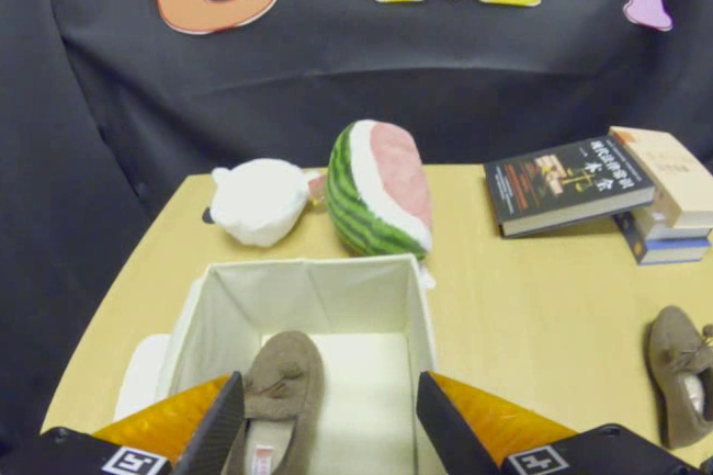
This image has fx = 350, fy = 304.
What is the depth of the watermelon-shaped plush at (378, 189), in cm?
47.5
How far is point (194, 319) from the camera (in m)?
0.27
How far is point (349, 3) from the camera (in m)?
0.57
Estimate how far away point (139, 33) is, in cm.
61.1
